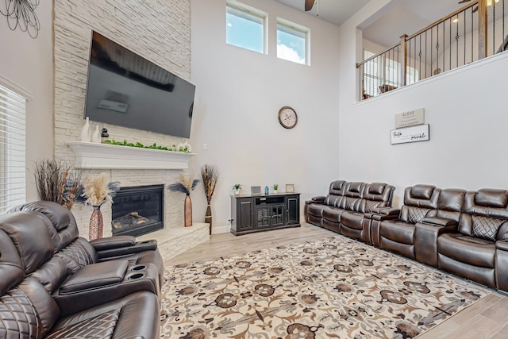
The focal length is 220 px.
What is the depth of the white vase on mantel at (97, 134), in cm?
270.5
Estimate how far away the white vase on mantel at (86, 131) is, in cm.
261.1
